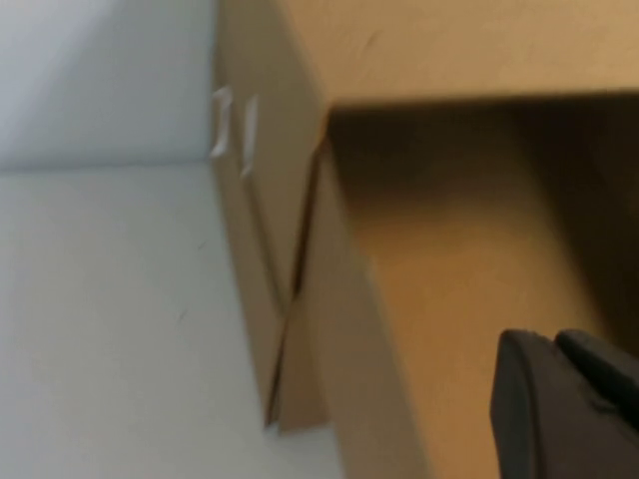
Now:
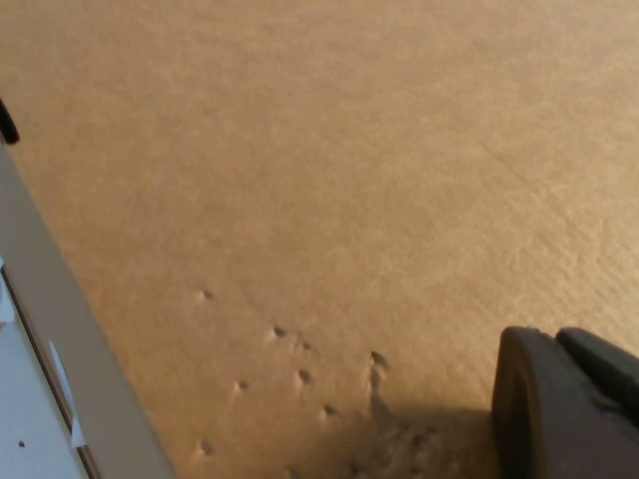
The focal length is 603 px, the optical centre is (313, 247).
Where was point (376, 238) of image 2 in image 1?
[388, 31]
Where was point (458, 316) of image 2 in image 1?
[410, 52]
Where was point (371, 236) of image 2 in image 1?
[386, 30]
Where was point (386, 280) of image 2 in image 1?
[386, 40]
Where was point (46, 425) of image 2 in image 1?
[218, 244]
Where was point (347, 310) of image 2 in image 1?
[367, 44]
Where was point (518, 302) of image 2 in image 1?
[438, 54]
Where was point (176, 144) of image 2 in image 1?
out of view
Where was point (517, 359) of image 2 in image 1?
on the gripper
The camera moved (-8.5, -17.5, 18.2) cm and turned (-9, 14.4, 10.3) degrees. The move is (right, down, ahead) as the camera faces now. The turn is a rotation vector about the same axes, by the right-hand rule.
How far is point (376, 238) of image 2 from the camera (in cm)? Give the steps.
Match in image 1: (388, 31)
Lens distortion: small
Without the rotation = (388, 31) rotated by (9, -14.4, -10.3) degrees = (184, -83)
Disparity in y = -83 − 238 = -321 px
Pixels from centre = -83 − 247 = -330 px
Depth = (focal length × move down − pixels from centre × move ahead) ÷ disparity = (603 × (-17.5) − (-330) × 18.2) ÷ (-321) = (-10552.5 − (-6006)) ÷ (-321) = -4546.5 ÷ (-321) = 14.2 cm
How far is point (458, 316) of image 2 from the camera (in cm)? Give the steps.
Match in image 1: (410, 52)
Lens distortion: small
Without the rotation = (410, 52) rotated by (9, -14.4, -10.3) degrees = (211, -60)
Disparity in y = -60 − 316 = -376 px
Pixels from centre = -60 − 247 = -307 px
Depth = (focal length × move down − pixels from centre × move ahead) ÷ disparity = (603 × (-17.5) − (-307) × 18.2) ÷ (-376) = (-10552.5 − (-5587.4)) ÷ (-376) = -4965.1 ÷ (-376) = 13.2 cm
